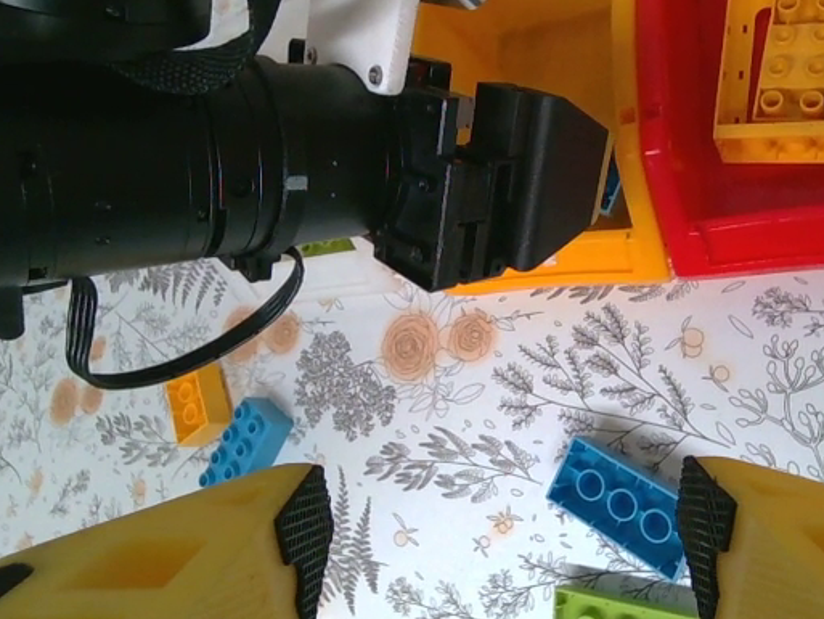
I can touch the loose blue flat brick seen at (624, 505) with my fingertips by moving 0.055 m right, 0.142 m down and 0.128 m forward.
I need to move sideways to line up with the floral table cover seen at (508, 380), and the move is 0.007 m right.
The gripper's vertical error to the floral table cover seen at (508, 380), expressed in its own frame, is 0.131 m down.
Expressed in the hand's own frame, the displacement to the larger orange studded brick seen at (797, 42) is 0.135 m right, 0.038 m up and 0.220 m forward.
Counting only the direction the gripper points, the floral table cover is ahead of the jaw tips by 0.202 m.
